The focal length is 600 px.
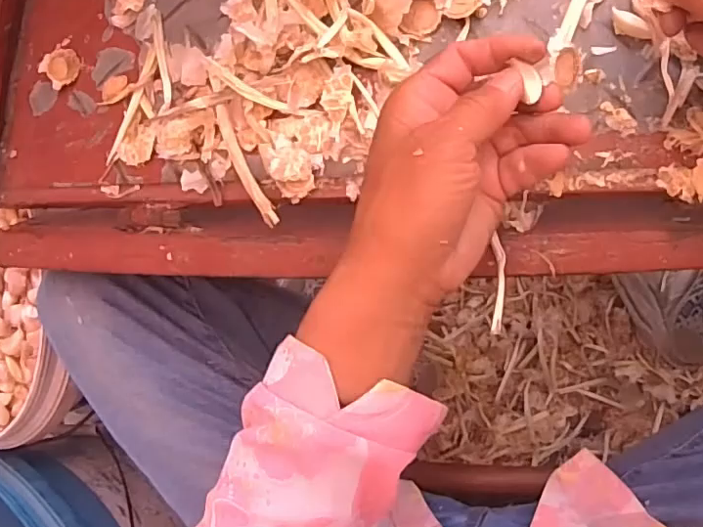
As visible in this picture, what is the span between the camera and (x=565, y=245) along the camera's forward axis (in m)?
0.314

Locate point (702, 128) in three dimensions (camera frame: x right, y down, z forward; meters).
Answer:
(0.186, -0.069, 0.274)

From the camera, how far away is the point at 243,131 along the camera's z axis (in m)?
0.326

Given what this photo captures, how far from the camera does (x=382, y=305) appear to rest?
23.9 centimetres

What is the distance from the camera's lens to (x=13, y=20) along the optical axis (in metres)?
0.354

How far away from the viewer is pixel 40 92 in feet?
1.183

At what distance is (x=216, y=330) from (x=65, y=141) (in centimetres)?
17.4

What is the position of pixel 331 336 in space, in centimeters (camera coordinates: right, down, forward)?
(-0.8, 3.0, 24.3)

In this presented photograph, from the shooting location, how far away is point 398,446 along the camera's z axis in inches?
10.10

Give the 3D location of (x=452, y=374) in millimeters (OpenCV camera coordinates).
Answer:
(114, 130, 681)

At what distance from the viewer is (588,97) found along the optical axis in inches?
11.77

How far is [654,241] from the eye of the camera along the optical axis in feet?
1.001

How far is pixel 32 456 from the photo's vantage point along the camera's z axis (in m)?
0.516

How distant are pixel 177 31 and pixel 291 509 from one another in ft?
0.927
